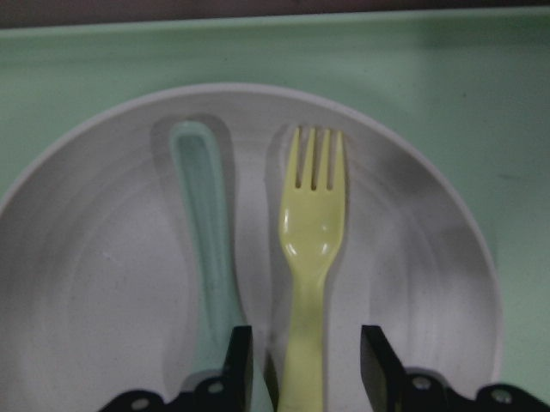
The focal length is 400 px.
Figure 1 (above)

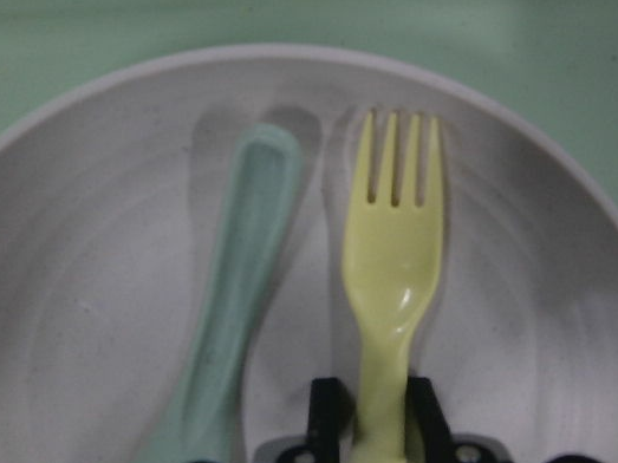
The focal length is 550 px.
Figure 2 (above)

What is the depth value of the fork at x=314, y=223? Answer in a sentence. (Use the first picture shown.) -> The fork at x=314, y=223 has a depth from the camera of 155 millimetres.
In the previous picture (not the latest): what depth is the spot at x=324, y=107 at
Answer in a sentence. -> The distance from the camera to the spot at x=324, y=107 is 136 millimetres.
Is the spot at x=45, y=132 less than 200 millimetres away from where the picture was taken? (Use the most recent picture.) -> yes
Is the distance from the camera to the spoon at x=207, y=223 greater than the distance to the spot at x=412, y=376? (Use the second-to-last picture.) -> yes
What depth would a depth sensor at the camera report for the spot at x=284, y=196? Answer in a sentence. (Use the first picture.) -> The depth of the spot at x=284, y=196 is 154 millimetres.
